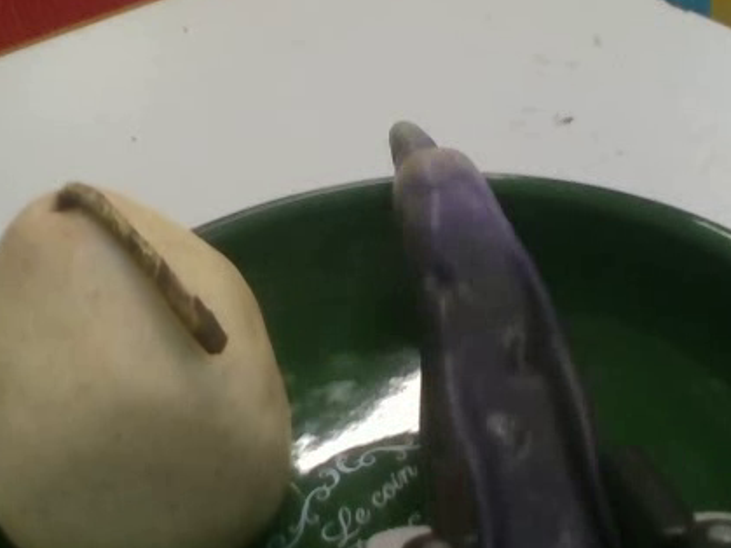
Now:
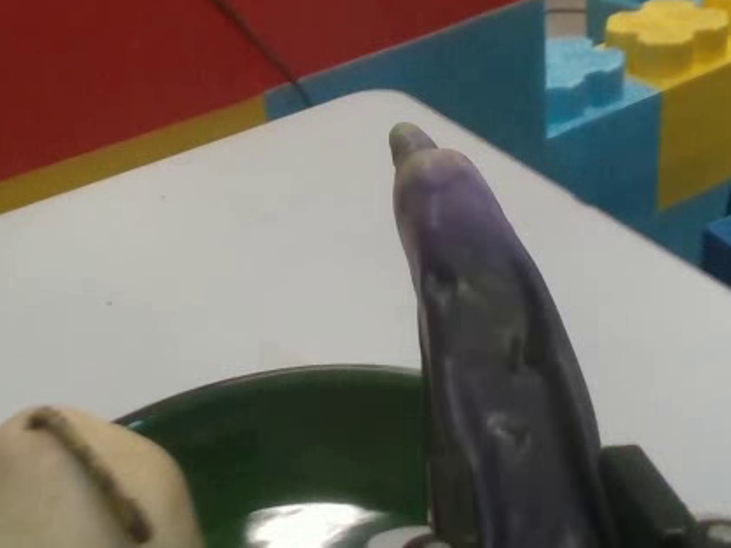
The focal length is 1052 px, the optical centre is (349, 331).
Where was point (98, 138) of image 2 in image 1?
[106, 1]
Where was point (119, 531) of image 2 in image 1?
[183, 337]
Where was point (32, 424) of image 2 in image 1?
[60, 205]
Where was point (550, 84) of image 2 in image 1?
out of view
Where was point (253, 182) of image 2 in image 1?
[291, 9]
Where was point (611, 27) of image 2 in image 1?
out of view
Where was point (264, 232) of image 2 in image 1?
[308, 60]
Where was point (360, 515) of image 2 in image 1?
hidden
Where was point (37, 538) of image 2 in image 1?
[78, 345]
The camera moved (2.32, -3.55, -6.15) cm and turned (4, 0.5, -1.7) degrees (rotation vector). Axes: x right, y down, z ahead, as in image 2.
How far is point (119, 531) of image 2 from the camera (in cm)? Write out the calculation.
Match in image 1: (183, 337)
Lens distortion: small
Without the rotation = (183, 337) rotated by (-4, -0.5, 1.7) degrees = (172, 406)
Shift in y = 406 − 531 = -125 px
Pixels from centre = 406 − 331 = 75 px
Depth = (focal length × move down − pixels from centre × move ahead) / shift = (1052 × (-3.55) − 75 × (-6.15)) / (-125) = (-3734.6 − (-461.25)) / (-125) = -3273.35 / (-125) = 26.2 cm
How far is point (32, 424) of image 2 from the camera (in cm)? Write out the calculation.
Match in image 1: (60, 205)
Lens distortion: small
Without the rotation = (60, 205) rotated by (-4, -0.5, 1.7) degrees = (55, 270)
Shift in y = 270 − 424 = -154 px
Pixels from centre = 270 − 331 = -61 px
Depth = (focal length × move down − pixels from centre × move ahead) / shift = (1052 × (-3.55) − (-61) × (-6.15)) / (-154) = (-3734.6 − 375.15) / (-154) = -4109.75 / (-154) = 26.7 cm
